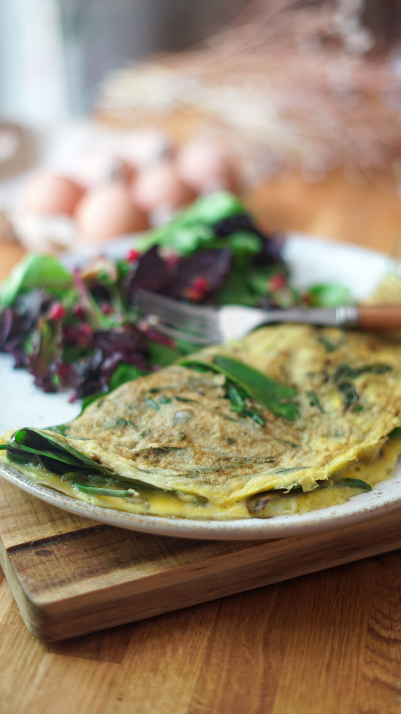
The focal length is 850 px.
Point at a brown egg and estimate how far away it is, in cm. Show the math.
Pixel: (108, 213)
Opposite edges: (75, 213), (144, 214)
Apparent size = sqrt((144 - 75)**2 + (214 - 213)**2) = 69 px
Physical size ~ 4.6 cm
Distance from the camera = focal length * physical size / apparent size = 850 * 4.6 / 69 = 56.7 cm
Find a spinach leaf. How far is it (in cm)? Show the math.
Pixel: (254, 385)
Opposite edges: (191, 356), (298, 410)
Apparent size = sqrt((298 - 191)**2 + (410 - 356)**2) = 120 px
Physical size ~ 5.3 cm
Distance from the camera = focal length * physical size / apparent size = 850 * 5.3 / 120 = 37.5 cm
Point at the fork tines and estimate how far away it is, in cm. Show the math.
Pixel: (178, 318)
Opposite edges: (134, 301), (219, 334)
Apparent size = sqrt((219 - 134)**2 + (334 - 301)**2) = 91 px
Physical size ~ 4.8 cm
Distance from the camera = focal length * physical size / apparent size = 850 * 4.8 / 91 = 44.8 cm
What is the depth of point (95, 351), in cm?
42.5
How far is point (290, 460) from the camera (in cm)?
34.2
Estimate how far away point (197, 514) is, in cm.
31.9
